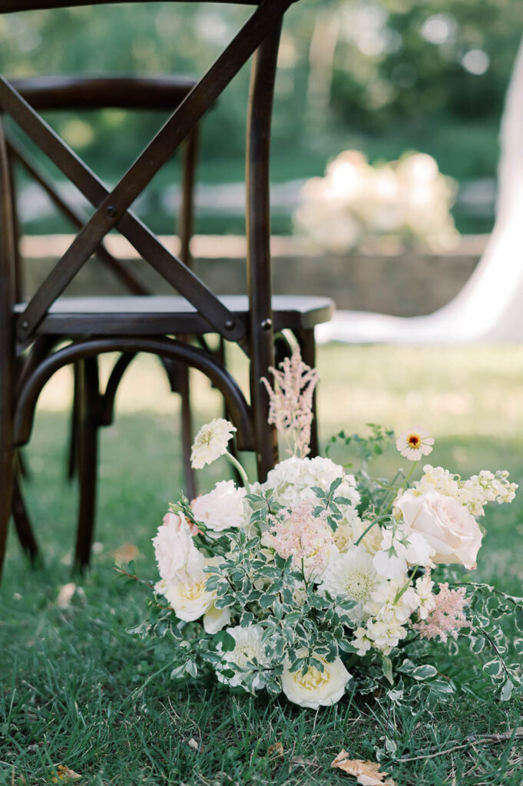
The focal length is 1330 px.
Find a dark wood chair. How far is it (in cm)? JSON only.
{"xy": [127, 279], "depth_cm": 230.9}
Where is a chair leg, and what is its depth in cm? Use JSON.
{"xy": [87, 460], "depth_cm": 209.7}
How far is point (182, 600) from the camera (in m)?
1.680
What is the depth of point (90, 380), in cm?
206.5
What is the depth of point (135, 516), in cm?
245.2
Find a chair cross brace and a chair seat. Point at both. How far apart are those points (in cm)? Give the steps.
Chair cross brace: pixel (74, 219), depth ≈ 228.9 cm
Chair seat: pixel (167, 314), depth ≈ 179.3 cm
Gap in the image plane ≈ 27.5 cm
Depth gap = 228.9 - 179.3 = 49.6 cm
Distance = √(gap in the image plane² + depth gap²) = √(27.5² + 49.6²) = 56.7 cm
